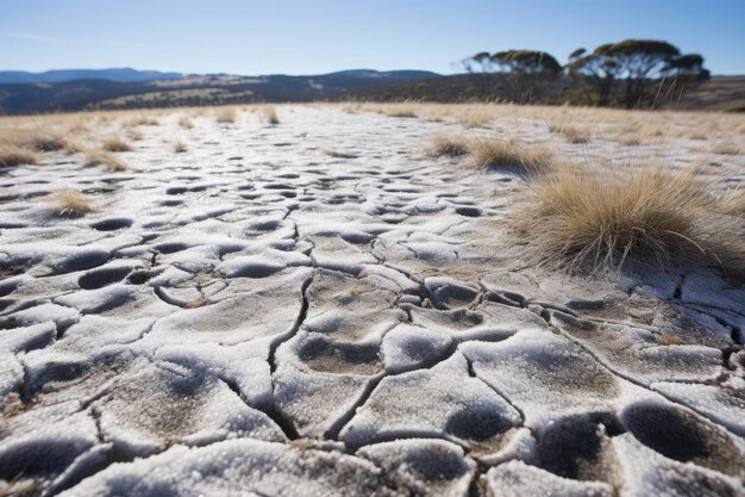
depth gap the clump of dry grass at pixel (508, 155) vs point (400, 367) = 1501 mm
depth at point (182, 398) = 1036 mm
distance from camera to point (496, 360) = 1125 mm
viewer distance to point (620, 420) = 992 mm
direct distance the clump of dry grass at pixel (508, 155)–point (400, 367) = 1822 mm
